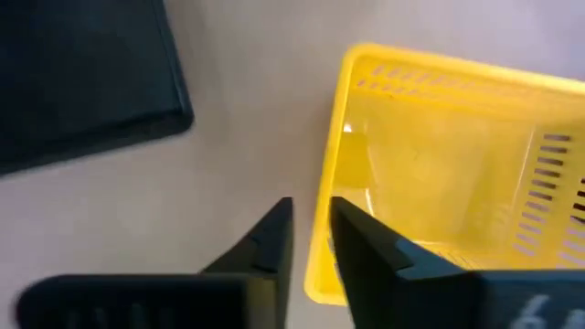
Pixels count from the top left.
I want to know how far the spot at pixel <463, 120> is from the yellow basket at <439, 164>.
1 inch.
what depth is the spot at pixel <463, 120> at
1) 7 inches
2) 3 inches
1
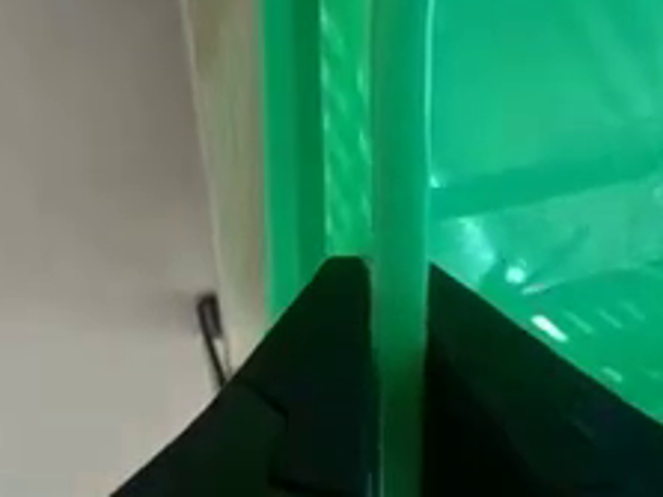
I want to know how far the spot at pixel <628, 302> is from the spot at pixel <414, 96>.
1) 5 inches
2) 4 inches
1
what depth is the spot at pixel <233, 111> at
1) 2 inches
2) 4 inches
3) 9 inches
3
